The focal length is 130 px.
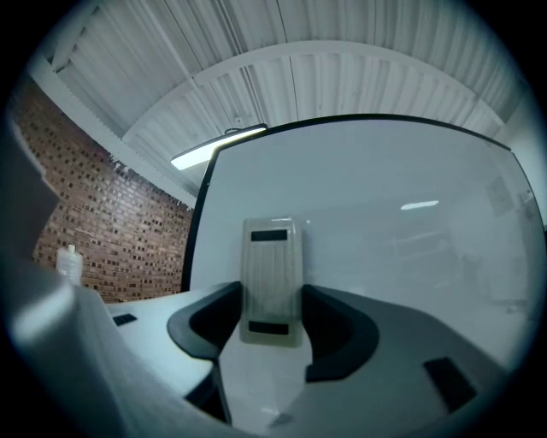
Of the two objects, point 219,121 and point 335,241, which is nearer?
point 335,241

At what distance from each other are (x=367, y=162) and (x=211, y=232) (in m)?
0.247

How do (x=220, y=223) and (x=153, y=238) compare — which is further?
(x=153, y=238)

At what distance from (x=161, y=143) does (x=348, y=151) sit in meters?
2.292

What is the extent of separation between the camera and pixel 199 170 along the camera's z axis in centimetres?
200.3

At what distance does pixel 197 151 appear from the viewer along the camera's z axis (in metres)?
1.133

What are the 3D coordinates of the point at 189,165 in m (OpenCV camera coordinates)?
(-0.949, -0.593, 1.300)

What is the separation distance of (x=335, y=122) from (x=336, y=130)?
0.026m

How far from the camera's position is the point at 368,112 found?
1.015m

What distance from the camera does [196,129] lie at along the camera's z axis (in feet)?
4.248

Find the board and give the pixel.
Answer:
[402, 223]

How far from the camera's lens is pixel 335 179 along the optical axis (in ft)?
0.509

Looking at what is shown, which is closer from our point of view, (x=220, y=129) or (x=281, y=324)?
(x=281, y=324)

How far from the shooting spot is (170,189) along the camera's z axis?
1.829 m

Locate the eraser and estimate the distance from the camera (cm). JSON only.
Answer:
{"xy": [272, 281], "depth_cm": 9.7}

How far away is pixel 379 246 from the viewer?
112mm

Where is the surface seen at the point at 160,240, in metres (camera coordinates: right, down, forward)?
(-1.660, 0.363, 1.573)

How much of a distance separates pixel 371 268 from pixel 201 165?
235.1cm

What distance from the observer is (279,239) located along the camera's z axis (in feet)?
0.339
